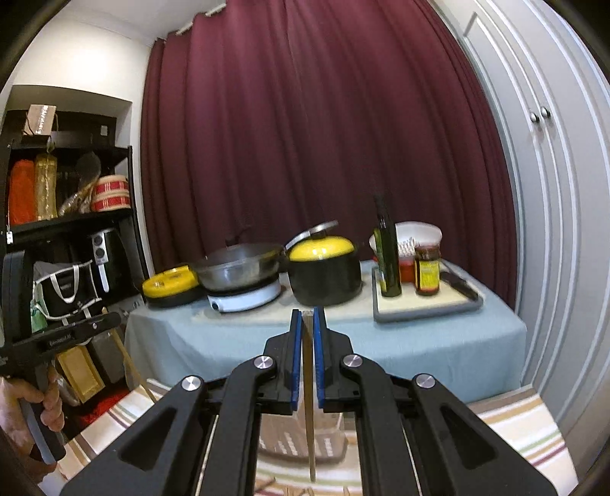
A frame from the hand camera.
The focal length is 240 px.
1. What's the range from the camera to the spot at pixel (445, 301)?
48.2 centimetres.
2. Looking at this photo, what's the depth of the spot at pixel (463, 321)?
43.3 centimetres.
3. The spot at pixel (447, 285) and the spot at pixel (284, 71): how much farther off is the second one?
24.6 centimetres.
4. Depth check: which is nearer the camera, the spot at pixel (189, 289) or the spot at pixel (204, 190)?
The spot at pixel (189, 289).
